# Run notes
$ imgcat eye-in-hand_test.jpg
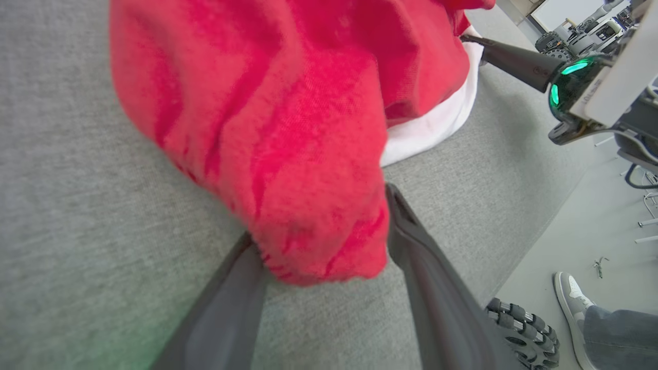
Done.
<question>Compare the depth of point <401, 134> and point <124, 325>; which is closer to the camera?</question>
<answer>point <124, 325></answer>
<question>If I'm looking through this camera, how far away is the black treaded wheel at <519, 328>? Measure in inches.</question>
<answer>13.9</answer>
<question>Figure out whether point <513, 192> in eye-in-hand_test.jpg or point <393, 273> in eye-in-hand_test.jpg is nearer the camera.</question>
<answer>point <393, 273> in eye-in-hand_test.jpg</answer>
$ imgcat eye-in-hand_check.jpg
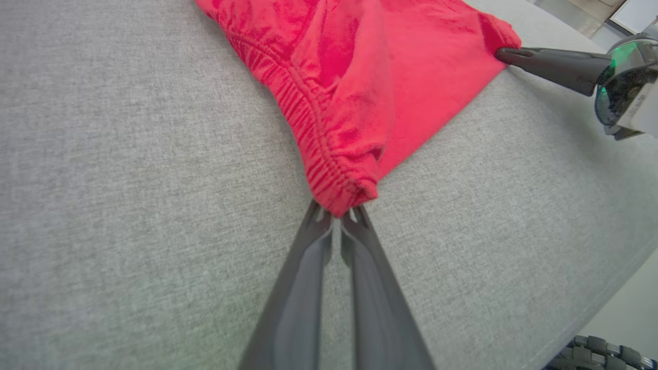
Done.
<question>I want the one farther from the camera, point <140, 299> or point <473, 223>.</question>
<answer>point <473, 223></answer>
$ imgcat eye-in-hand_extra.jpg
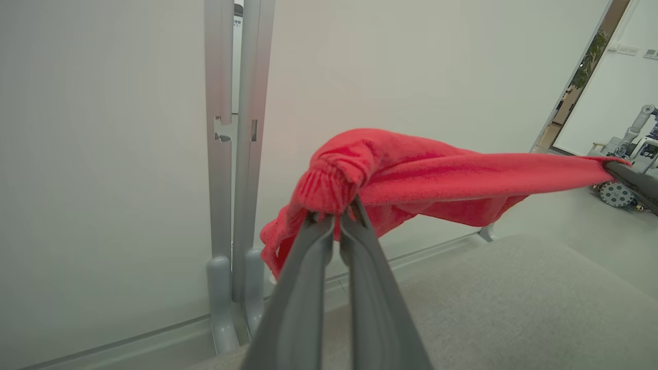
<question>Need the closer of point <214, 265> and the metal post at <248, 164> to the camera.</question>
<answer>metal post at <248, 164></answer>
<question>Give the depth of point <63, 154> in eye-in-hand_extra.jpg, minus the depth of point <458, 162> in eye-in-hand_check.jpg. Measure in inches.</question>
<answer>4.9</answer>
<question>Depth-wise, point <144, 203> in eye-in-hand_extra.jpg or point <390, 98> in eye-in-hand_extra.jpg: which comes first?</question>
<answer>point <144, 203> in eye-in-hand_extra.jpg</answer>
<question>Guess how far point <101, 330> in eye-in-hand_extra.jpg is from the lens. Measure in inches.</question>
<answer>16.0</answer>
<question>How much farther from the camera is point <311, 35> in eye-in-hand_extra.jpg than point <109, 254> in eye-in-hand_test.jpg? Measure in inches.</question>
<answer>10.9</answer>
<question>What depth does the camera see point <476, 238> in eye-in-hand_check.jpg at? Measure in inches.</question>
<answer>5.1</answer>
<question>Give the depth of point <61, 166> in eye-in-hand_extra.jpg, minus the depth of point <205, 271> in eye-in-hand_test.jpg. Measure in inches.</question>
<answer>8.0</answer>
